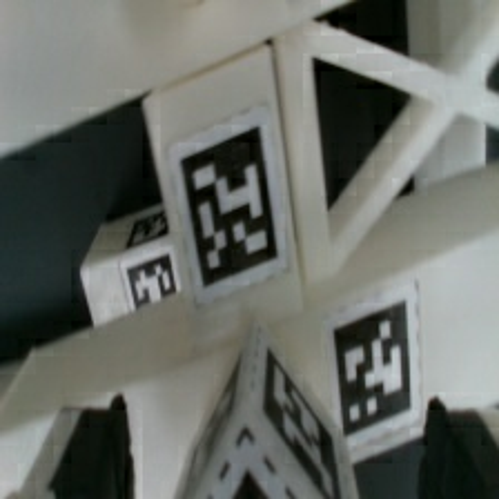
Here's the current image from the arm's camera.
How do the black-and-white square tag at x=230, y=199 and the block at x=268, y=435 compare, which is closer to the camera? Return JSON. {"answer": "block"}
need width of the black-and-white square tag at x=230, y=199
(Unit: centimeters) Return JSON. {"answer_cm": 2.5}
